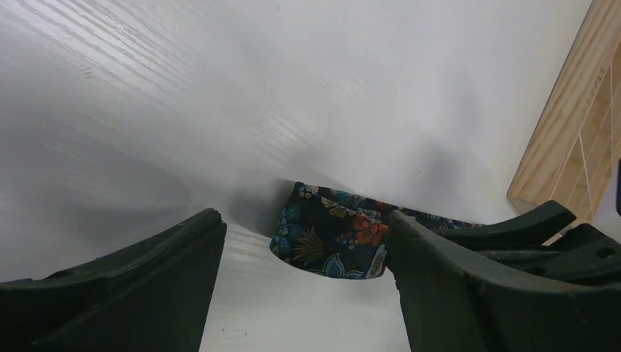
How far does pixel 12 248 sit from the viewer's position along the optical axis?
116 millimetres

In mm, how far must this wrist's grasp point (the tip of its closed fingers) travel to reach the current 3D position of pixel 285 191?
45

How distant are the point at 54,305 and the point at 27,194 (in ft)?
0.285

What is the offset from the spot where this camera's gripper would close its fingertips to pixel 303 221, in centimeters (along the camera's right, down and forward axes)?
(-0.1, 0.5, 1.3)

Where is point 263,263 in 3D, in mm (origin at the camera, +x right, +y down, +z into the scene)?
(-32, 52, 196)

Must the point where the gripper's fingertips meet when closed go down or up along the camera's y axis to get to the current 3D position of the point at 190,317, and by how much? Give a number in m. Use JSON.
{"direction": "down", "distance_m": 0.032}

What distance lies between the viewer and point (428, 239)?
0.103 m

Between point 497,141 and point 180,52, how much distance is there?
1.216ft

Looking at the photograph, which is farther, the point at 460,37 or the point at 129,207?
the point at 460,37

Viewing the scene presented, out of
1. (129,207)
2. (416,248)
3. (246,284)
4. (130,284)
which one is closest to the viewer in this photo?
(130,284)

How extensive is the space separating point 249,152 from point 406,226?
9.1 cm

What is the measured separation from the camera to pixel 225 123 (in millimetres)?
156

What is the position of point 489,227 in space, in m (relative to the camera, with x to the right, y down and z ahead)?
(0.126, 0.035, 0.228)

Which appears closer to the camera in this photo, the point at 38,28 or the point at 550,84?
the point at 38,28

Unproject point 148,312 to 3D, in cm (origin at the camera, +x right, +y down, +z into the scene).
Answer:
(-4.4, 3.5, 8.4)

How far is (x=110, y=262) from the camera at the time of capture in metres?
0.084

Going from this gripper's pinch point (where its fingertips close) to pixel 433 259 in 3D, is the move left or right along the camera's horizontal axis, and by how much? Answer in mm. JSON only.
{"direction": "right", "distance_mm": 38}

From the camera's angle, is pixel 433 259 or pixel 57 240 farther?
pixel 57 240

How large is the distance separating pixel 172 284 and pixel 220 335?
11.2 cm

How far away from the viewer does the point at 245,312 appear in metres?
0.197

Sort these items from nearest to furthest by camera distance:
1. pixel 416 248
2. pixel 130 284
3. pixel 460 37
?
pixel 130 284 → pixel 416 248 → pixel 460 37

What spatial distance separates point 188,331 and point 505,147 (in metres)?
0.418

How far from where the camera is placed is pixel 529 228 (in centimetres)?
21.2

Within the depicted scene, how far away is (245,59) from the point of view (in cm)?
15.4

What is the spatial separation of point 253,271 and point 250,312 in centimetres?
2.9

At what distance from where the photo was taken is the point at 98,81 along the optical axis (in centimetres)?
12.0

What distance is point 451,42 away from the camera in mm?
263
